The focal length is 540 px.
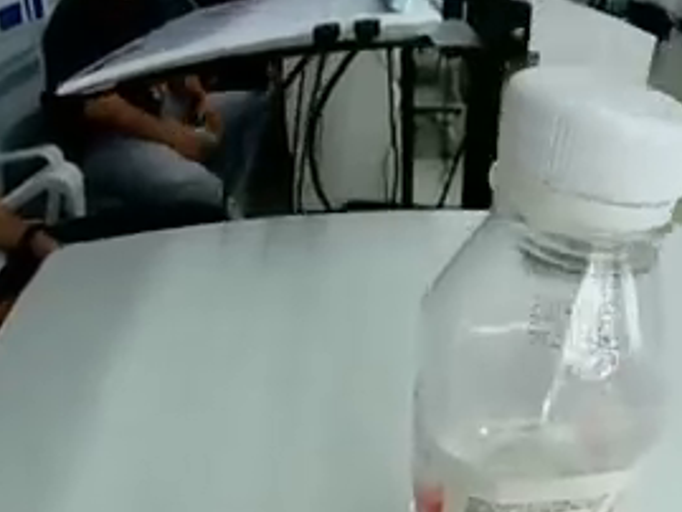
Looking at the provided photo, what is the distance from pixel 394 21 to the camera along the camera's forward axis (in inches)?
12.38

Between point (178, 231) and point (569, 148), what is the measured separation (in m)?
0.381

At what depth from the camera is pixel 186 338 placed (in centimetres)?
30.7

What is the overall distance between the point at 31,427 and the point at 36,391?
2.9 centimetres

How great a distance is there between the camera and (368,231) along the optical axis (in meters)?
0.388

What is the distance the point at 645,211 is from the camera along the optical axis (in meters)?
0.072

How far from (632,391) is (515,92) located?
0.058 m

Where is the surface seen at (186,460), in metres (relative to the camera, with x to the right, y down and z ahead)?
(-0.076, 0.092, 0.233)

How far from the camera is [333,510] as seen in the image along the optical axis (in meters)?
0.205

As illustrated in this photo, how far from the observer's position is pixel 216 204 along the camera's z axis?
4.166 ft

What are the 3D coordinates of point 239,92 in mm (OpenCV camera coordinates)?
(-330, -536, 1651)

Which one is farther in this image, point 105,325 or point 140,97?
point 140,97

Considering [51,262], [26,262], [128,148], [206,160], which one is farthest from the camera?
[206,160]

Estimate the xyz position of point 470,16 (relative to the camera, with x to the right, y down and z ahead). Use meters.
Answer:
(0.106, -0.226, 0.449)

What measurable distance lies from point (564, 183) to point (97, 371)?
0.290 meters

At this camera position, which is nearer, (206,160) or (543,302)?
(543,302)

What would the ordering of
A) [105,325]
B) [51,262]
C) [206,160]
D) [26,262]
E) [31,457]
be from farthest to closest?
[206,160] > [26,262] > [51,262] > [105,325] > [31,457]

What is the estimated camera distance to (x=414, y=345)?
284mm

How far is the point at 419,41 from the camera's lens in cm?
33.5

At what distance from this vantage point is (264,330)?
305mm

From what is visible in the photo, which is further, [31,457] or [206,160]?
[206,160]

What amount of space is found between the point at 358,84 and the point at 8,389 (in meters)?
1.436

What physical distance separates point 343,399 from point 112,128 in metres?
1.230
